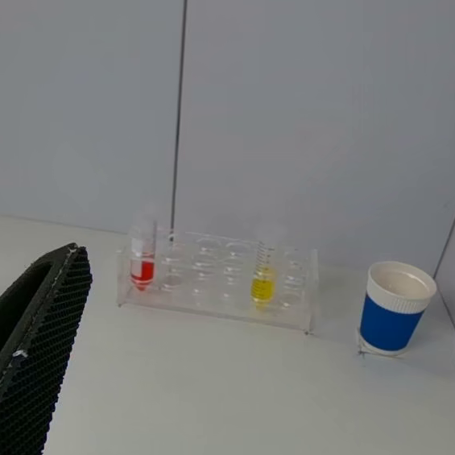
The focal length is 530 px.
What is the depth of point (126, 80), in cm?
67.2
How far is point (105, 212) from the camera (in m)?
0.779
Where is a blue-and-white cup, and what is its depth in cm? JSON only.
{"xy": [402, 285], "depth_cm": 60.8}
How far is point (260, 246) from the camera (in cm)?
69.5
